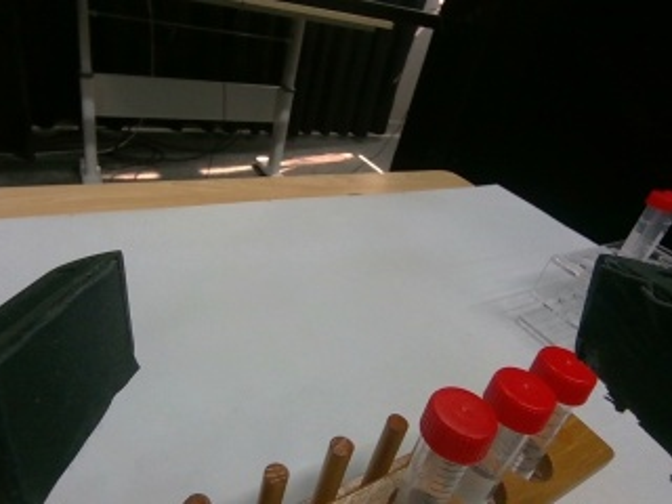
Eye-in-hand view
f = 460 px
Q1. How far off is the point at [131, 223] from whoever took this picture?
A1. The point at [131, 223] sits about 40.5 centimetres away.

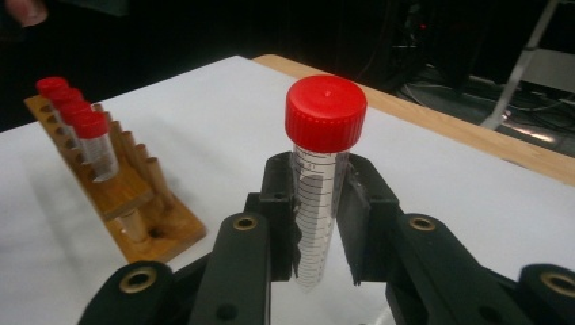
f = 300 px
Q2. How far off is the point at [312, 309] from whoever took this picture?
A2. The point at [312, 309] sits about 22.9 centimetres away.

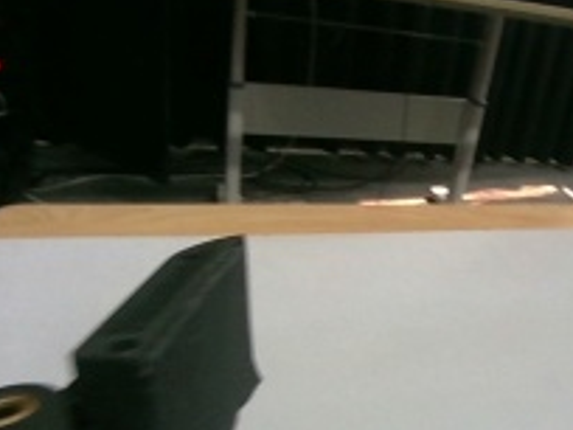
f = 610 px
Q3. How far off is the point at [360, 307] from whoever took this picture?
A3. The point at [360, 307] sits about 40.5 centimetres away.

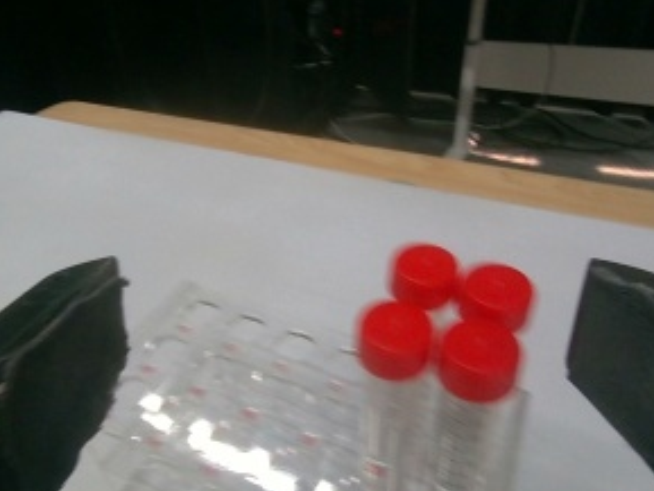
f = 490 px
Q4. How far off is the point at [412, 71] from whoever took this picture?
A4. The point at [412, 71] sits about 166.9 centimetres away.

